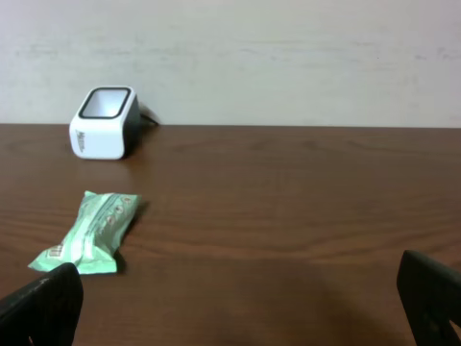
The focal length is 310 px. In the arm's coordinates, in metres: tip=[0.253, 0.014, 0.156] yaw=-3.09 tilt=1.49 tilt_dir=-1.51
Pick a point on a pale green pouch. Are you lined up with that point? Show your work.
Pale green pouch: at (90, 244)
Spot straight below the gripper: below the picture
Gap right in the picture ≈ -0.133 m
Gap up in the picture ≈ 0.148 m
Picture right, in the arm's axes = (cos(yaw), sin(yaw)) = (cos(-3.09), sin(-3.09)) = (-0.999, -0.052)
Picture up, in the arm's axes = (-sin(yaw), cos(yaw)) = (0.052, -0.999)
Move = gap right · picture right + gap up · picture up = -0.133 · (-0.999, -0.052) + 0.148 · (0.052, -0.999) = (0.141, -0.141) m
Target = tip + move = (0.253, 0.014) + (0.141, -0.141) = (0.394, -0.127) m
Length of the move = √(0.141² + (-0.141)²) = 0.199 m
Lined up (within 0.02 m)? 0.199 ≥ 0.02, so no
